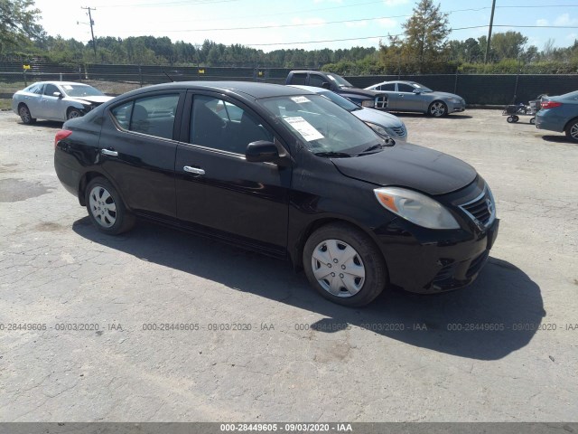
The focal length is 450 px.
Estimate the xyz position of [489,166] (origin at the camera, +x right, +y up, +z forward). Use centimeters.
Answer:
(404, 101, 912)

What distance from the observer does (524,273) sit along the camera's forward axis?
4.41 m

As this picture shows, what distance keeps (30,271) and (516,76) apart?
24.4 metres

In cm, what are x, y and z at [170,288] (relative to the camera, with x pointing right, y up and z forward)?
(-107, -65, 407)

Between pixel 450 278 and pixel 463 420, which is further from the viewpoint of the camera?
pixel 450 278

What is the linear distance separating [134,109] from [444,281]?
3.57 meters

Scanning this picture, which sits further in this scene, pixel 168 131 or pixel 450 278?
pixel 168 131

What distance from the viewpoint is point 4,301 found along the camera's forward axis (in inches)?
150

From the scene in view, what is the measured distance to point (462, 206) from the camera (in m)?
3.50

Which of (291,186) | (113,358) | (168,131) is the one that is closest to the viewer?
(113,358)

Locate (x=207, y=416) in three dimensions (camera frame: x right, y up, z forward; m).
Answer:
(-0.47, -1.15, 2.62)

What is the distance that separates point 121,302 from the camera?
3.83 m

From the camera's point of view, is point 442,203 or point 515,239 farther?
point 515,239

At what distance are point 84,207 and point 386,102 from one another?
14.6 metres

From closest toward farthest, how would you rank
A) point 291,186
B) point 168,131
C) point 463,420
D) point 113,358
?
1. point 463,420
2. point 113,358
3. point 291,186
4. point 168,131

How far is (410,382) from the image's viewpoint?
114 inches

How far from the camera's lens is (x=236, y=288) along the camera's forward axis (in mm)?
4086

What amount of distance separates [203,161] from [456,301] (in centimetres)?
257

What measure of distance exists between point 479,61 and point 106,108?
34862 mm

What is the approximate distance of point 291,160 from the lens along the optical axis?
380 centimetres

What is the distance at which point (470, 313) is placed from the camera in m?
3.69

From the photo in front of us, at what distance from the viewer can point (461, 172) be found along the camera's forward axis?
4.00m

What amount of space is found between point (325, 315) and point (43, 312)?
2282 millimetres
